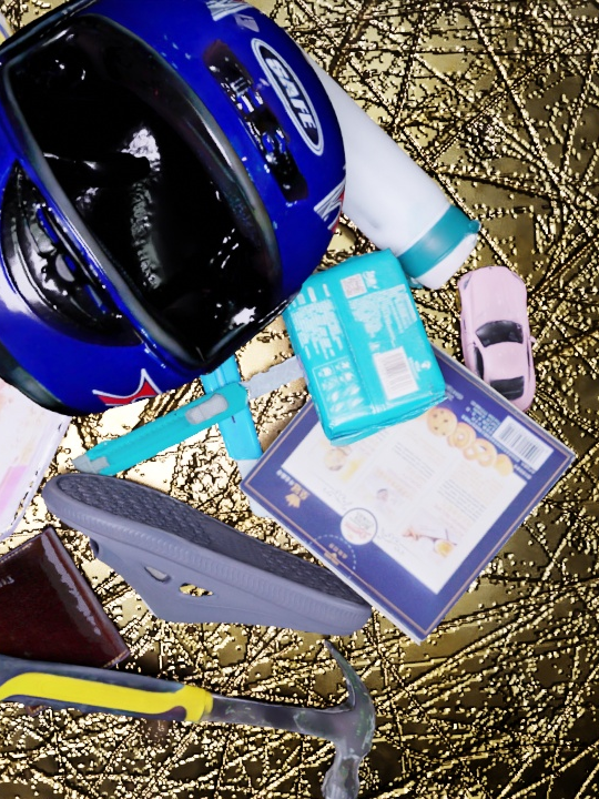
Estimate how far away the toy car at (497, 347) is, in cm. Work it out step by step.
Edges: (505, 266), (520, 409)
Actual span across the line of sight ≈ 11.4 cm
Apparent span = sqrt((520 - 505)^2 + (409 - 266)^2) = 144 px
Focal length ≈ 1020 px
Distance = focal length * actual span / apparent span = 1020 * 11.4 / 144 = 80.8 cm
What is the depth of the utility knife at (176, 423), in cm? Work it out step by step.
Edges: (109, 475), (295, 356)
Actual span across the line of sight ≈ 17.2 cm
Apparent span = sqrt((295 - 109)^2 + (475 - 356)^2) = 221 px
Distance = focal length * actual span / apparent span = 1020 * 17.2 / 221 = 79.4 cm
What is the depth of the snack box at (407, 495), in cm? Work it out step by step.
Edges: (481, 379), (326, 565)
Actual span across the line of sight ≈ 18.5 cm
Apparent span = sqrt((481 - 326)^2 + (565 - 379)^2) = 242 px
Distance = focal length * actual span / apparent span = 1020 * 18.5 / 242 = 78.0 cm
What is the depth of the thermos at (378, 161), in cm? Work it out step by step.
Edges: (307, 56), (477, 228)
Actual span across the line of sight ≈ 18.5 cm
Apparent span = sqrt((477 - 307)^2 + (228 - 56)^2) = 242 px
Distance = focal length * actual span / apparent span = 1020 * 18.5 / 242 = 78.0 cm
